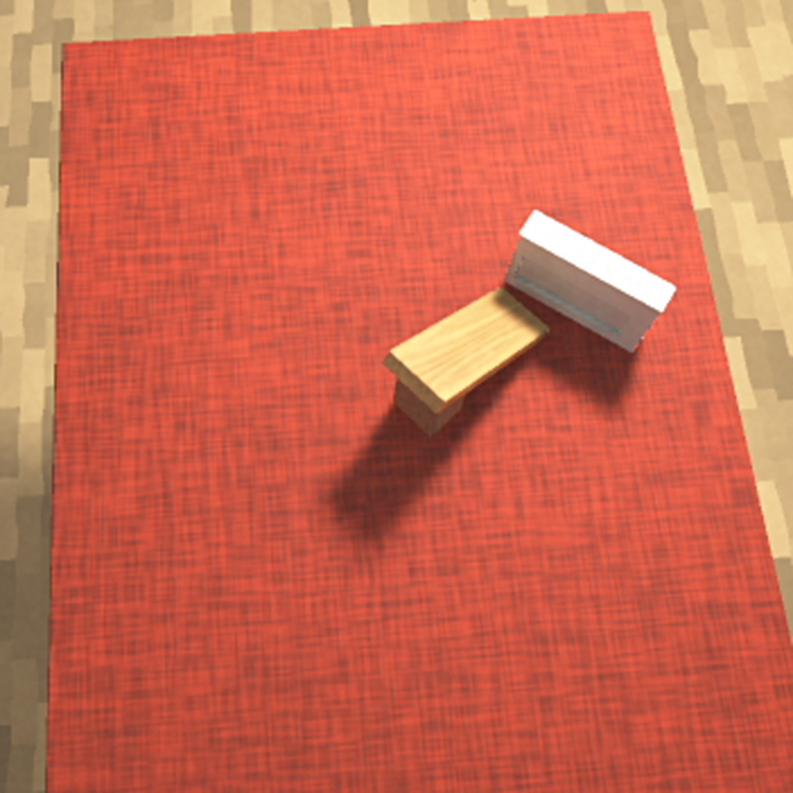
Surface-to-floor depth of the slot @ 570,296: 0.006 m
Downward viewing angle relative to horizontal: 69°
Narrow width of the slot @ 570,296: 0.041 m
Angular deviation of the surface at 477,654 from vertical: 90°
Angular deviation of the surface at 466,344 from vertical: 56°
